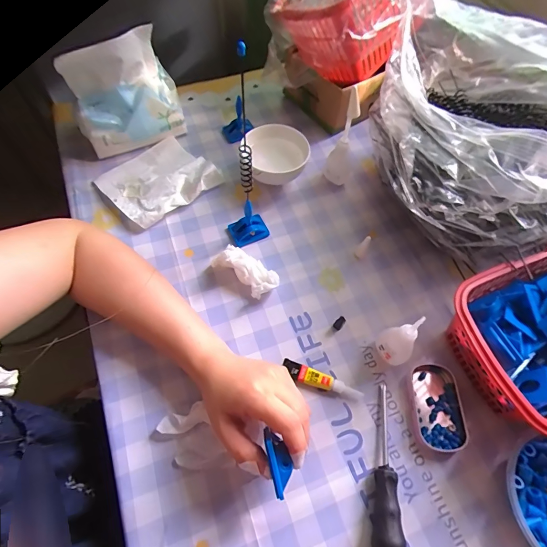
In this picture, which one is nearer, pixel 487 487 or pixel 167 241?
pixel 487 487

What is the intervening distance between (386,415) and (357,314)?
109mm

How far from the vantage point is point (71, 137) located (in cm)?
49.8

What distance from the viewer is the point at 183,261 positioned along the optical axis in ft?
1.37

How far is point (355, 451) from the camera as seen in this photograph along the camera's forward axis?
1.076 ft

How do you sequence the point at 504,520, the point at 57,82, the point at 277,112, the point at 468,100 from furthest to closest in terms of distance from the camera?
the point at 277,112 > the point at 57,82 > the point at 468,100 > the point at 504,520

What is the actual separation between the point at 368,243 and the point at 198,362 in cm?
23.7

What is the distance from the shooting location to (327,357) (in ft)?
1.22

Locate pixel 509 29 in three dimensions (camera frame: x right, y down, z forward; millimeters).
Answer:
(216, -223, 319)

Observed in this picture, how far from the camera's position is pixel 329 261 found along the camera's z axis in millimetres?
427

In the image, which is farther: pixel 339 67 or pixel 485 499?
pixel 339 67

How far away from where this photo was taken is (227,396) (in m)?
0.28

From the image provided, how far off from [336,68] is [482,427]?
459mm

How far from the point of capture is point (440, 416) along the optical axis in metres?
0.34

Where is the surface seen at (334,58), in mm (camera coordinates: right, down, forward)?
(80, -281, 457)

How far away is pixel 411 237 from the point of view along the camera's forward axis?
45.5 cm

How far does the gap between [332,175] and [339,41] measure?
0.16m

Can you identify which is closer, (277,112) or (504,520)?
(504,520)

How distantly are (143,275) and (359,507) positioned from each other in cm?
29.5

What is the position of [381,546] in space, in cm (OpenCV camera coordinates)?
(8.6, 21.8, 27.9)

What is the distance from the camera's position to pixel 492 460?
1.079 ft

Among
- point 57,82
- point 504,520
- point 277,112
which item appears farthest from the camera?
point 277,112

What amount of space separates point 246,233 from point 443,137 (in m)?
0.23
